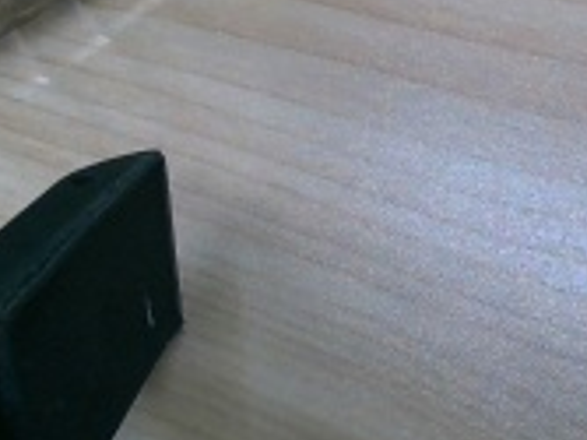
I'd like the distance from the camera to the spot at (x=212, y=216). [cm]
That's 11.1 cm.

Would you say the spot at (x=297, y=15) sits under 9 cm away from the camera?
no

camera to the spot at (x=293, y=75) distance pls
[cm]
The spot at (x=293, y=75) sits about 11.8 cm away.

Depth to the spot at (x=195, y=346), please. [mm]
About 104 mm.

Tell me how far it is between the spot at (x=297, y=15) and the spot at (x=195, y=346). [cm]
My estimate is 5.4 cm.

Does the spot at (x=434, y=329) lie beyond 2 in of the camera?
yes

